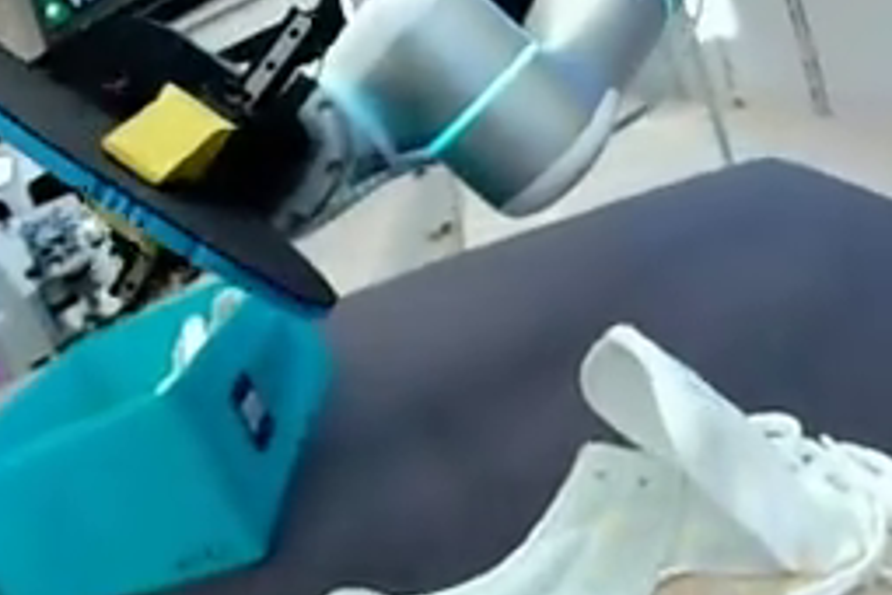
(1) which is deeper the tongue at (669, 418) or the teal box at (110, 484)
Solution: teal box
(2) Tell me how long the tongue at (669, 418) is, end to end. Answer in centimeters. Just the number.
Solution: 9.7
